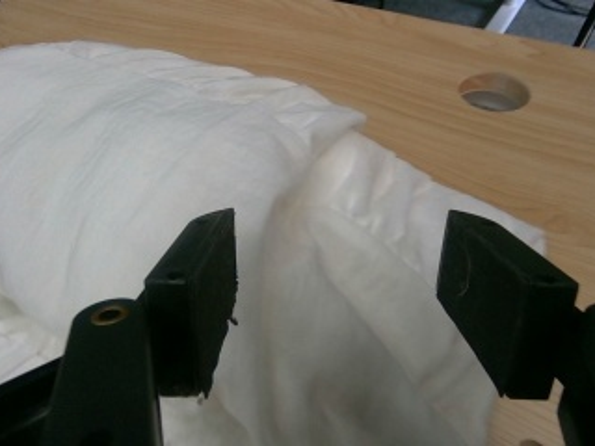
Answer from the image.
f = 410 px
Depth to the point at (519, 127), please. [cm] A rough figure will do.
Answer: About 27 cm.
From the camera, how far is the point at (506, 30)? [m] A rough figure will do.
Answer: About 1.46 m.
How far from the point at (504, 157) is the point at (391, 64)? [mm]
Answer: About 127 mm.
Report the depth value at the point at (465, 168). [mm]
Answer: About 250 mm.
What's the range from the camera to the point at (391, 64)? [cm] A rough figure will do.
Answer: About 33 cm.
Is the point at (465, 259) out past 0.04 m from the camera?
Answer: Yes.
